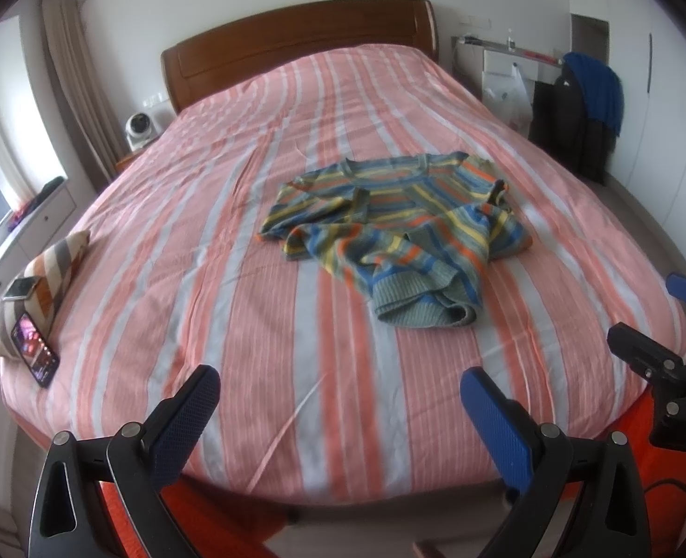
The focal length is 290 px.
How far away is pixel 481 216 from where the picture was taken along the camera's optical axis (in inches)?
13.36

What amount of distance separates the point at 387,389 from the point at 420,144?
0.56 metres

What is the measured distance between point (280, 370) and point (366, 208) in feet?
0.88

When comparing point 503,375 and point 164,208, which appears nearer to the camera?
point 503,375

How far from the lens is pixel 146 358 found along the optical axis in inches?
11.64

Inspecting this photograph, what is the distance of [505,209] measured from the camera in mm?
410

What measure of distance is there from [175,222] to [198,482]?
0.47m

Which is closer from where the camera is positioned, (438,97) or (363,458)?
(363,458)

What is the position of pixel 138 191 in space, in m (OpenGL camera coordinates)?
(-0.630, 0.276, -0.695)

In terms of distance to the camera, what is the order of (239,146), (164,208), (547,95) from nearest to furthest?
(164,208), (239,146), (547,95)

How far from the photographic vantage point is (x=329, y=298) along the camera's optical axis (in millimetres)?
326

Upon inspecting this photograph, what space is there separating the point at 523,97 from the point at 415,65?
694 mm

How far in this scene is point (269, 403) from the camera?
255mm

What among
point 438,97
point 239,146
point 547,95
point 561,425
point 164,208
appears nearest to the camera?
point 561,425

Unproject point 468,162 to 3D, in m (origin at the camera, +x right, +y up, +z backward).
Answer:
(0.235, 0.220, -0.474)

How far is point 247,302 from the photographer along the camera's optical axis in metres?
0.34

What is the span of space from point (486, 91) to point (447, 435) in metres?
1.71

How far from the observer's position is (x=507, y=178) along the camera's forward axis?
0.47m

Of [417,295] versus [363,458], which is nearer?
[363,458]

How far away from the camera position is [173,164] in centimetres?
78.0

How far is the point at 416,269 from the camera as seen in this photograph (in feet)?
1.00

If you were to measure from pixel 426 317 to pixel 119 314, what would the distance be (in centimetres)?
43.9

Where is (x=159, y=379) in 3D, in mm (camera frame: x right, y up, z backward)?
(-218, -118, -277)
